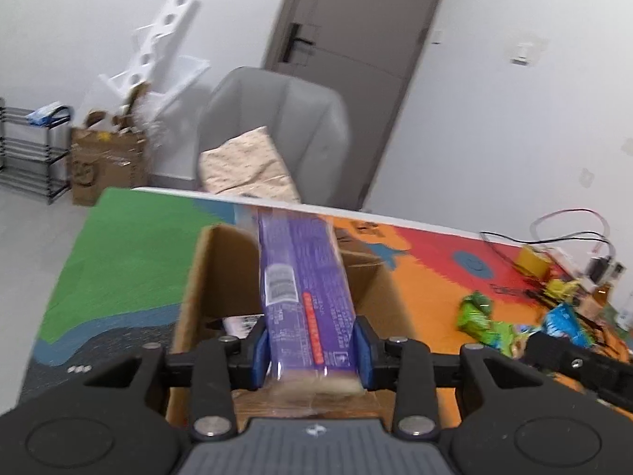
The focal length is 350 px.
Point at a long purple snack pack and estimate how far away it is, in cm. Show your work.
Pixel: (301, 293)
Edge pixels: (262, 296), (349, 290)
Span in pixels = sqrt((349 - 262)^2 + (296 - 290)^2) = 87 px
Actual span: about 3.8 cm
Distance = focal length * actual span / span in pixels = 350 * 3.8 / 87 = 15.3 cm
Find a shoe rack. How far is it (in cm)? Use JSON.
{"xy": [22, 147], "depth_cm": 149.0}
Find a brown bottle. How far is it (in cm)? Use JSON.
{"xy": [599, 297], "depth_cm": 54.5}
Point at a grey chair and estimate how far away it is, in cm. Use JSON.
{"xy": [275, 132], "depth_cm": 110.8}
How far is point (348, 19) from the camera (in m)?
1.683
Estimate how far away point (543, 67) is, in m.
1.025
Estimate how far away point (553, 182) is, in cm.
100.4
